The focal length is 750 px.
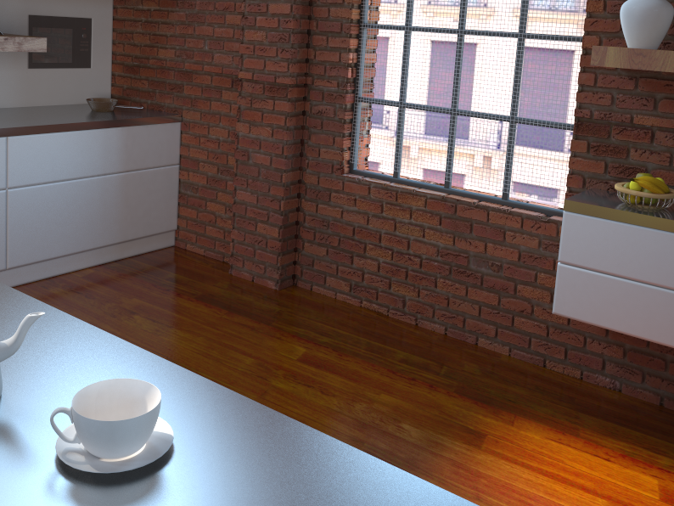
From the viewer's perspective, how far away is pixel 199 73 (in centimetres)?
453

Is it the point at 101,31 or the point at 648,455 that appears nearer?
the point at 648,455

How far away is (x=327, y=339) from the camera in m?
3.70

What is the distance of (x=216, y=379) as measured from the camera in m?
3.24

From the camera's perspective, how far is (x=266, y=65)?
4.01m

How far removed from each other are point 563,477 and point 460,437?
387 mm

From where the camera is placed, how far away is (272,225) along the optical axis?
4.23 meters

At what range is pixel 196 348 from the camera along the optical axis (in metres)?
3.51

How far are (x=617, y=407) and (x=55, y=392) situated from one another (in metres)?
2.63

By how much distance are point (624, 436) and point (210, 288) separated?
7.35 feet

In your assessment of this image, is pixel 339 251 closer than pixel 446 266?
No

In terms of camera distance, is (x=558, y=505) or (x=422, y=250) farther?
(x=422, y=250)

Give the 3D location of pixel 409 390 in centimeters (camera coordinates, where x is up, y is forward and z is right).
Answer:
(-57, 326, 30)

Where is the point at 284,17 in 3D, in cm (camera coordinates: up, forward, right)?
(126, 388, -28)

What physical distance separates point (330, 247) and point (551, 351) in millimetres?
1300

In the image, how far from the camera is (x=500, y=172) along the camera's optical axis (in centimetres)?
714

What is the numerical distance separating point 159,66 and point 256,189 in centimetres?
121

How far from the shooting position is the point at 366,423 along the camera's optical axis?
299 centimetres

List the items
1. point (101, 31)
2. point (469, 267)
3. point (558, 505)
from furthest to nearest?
point (101, 31) > point (469, 267) > point (558, 505)

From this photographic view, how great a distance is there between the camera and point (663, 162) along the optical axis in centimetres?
304

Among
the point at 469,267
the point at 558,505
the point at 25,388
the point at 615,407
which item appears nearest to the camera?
the point at 25,388

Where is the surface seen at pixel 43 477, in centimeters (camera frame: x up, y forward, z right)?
(-28, 100, -37)

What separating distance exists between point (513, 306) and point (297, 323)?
1.07m
